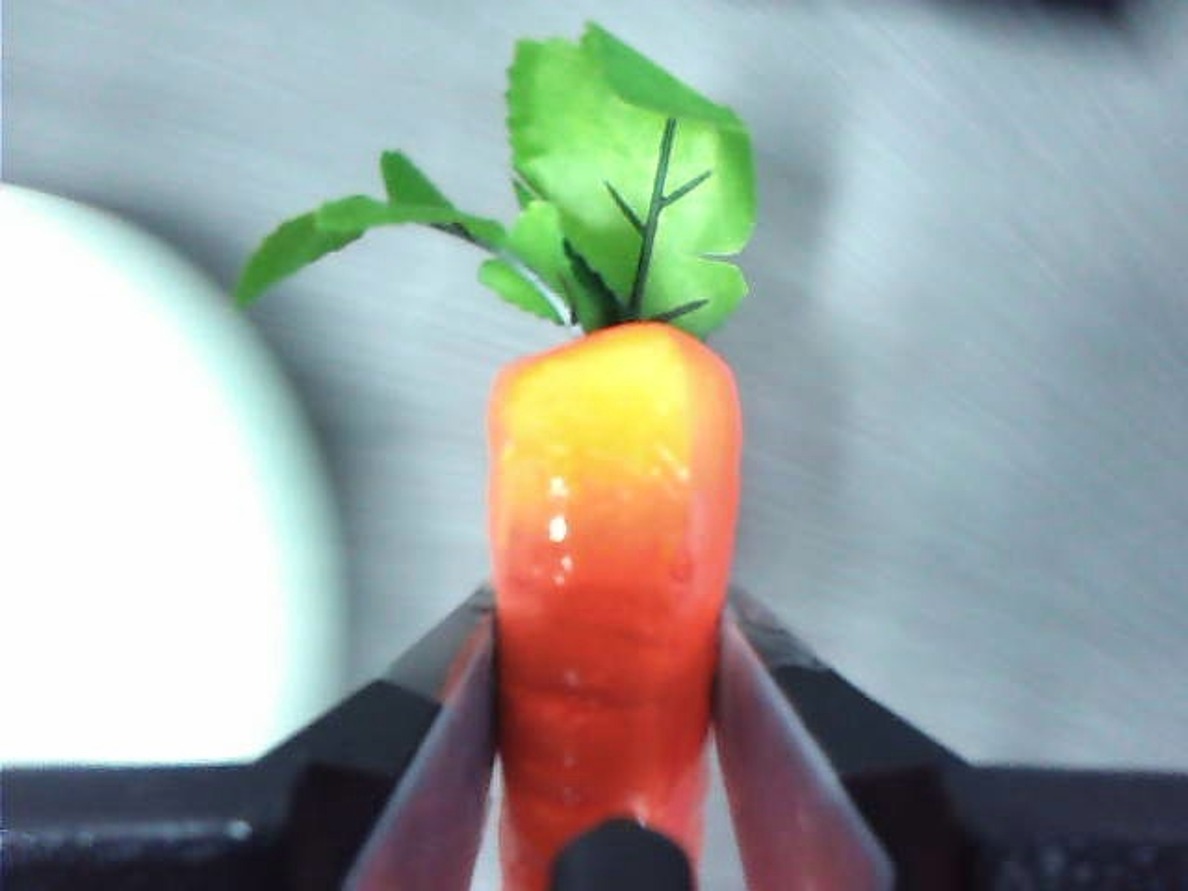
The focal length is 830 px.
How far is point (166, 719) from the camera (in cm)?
18.0
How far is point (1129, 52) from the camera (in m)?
0.175
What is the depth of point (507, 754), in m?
0.112
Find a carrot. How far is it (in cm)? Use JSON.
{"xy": [617, 427], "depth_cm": 10.5}
